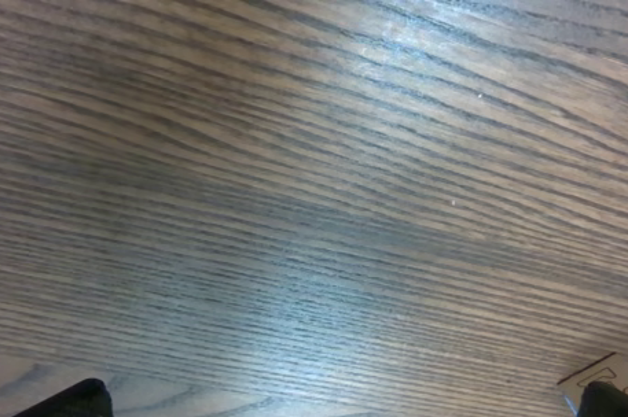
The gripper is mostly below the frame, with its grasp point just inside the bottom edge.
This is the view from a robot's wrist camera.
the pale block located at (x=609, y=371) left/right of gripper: Right.
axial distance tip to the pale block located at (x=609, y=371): 3.2 inches.
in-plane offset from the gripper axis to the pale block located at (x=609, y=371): Right by 4.8 inches, then down by 2.5 inches.
